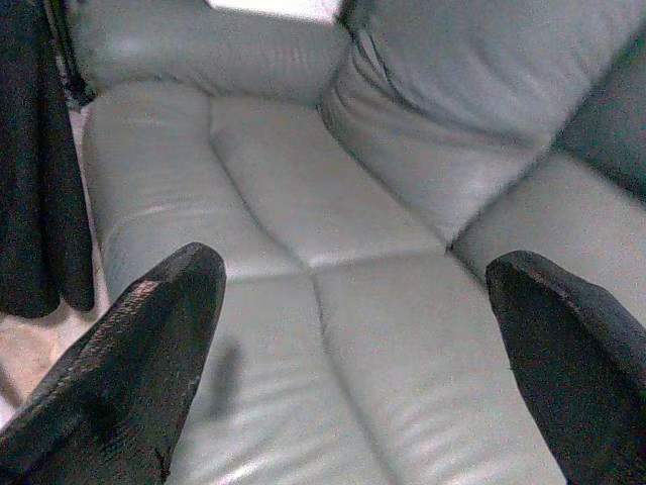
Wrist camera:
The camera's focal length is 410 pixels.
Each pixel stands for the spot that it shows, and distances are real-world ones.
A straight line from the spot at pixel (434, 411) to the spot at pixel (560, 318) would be 0.420 m long.
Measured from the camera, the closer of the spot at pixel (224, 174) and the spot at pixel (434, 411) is the spot at pixel (434, 411).
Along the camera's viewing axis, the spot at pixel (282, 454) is 0.368 m out.
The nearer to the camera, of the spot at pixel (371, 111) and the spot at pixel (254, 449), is the spot at pixel (254, 449).
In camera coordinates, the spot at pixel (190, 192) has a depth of 0.662 m.
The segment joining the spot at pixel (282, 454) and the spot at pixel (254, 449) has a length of 0.025 m.
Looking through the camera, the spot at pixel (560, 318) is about 0.075 m away.
